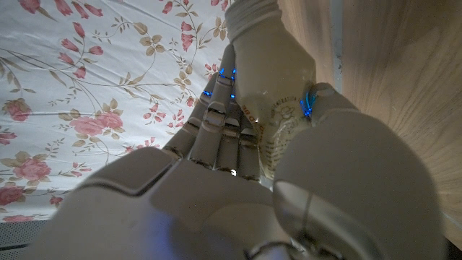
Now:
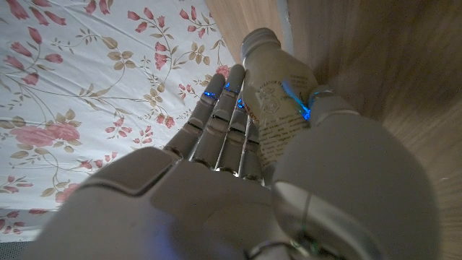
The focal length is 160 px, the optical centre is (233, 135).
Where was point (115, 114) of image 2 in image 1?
[150, 100]
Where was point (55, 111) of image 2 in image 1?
[102, 101]
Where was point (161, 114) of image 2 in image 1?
[190, 97]
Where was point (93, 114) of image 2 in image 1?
[132, 102]
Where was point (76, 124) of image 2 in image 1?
[118, 113]
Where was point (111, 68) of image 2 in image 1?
[144, 54]
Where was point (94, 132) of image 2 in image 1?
[134, 119]
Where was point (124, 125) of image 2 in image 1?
[159, 110]
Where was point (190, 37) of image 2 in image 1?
[214, 12]
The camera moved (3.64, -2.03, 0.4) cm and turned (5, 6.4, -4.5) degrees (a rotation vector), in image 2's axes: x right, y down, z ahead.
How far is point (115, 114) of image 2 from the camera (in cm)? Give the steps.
In image 1: (150, 100)
Lens distortion: small
Corrected for the turn = (150, 100) rotated by (-5, -6.4, 4.5) degrees = (130, 105)
Shift in x = 130 - 115 = 15 px
Pixels from centre = 130 - 233 = -103 px
Depth = (focal length * move right - pixels from centre * move ahead) / shift = (160 * 3.64 - (-103) * 0.4) / 15 = (582.4 - (-41.2)) / 15 = 623.6 / 15 = 41.6 cm
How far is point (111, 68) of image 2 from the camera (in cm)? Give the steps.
In image 1: (144, 54)
Lens distortion: small, but non-square pixels can throw off triangulation
Depth ~ 35.6 cm
